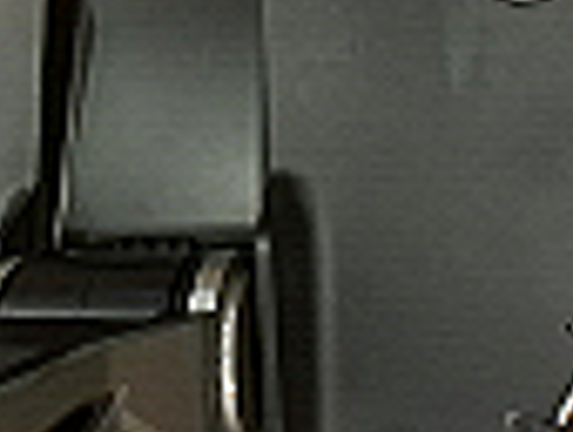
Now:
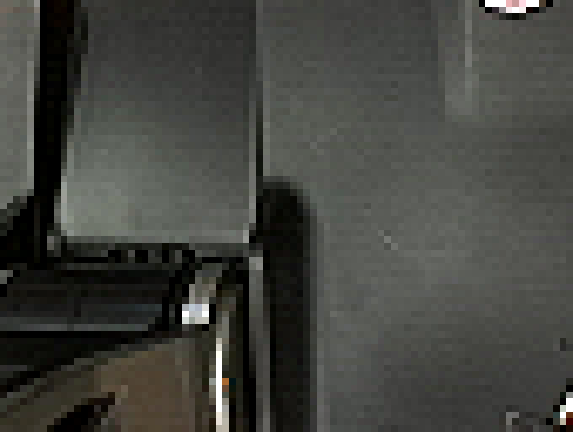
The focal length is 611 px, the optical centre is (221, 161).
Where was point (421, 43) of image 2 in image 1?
[422, 24]
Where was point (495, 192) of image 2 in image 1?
[495, 175]
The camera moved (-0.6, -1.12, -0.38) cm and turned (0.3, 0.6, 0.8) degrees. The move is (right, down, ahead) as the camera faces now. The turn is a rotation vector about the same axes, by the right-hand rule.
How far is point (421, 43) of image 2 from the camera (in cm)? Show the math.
Same point in image 1: (422, 24)
Lens distortion: small
With the camera's turn undone = (422, 24) rotated by (-0.3, -0.6, -0.8) degrees = (413, 25)
Shift in y = 25 − 43 = -18 px
Pixels from centre = 25 − 161 = -136 px
Depth = (focal length × move down − pixels from centre × move ahead) ÷ shift = (611 × (-1.12) − (-136) × (-0.38)) ÷ (-18) = (-684.32 − 51.68) ÷ (-18) = -736 ÷ (-18) = 40.9 cm
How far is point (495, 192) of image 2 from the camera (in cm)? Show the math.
Same point in image 1: (495, 175)
Lens distortion: small
With the camera's turn undone = (495, 175) rotated by (-0.3, -0.6, -0.8) degrees = (488, 174)
Shift in y = 174 − 192 = -18 px
Pixels from centre = 174 − 161 = 13 px
Depth = (focal length × move down − pixels from centre × move ahead) ÷ shift = (611 × (-1.12) − 13 × (-0.38)) ÷ (-18) = (-684.32 − (-4.94)) ÷ (-18) = -679.38 ÷ (-18) = 37.7 cm
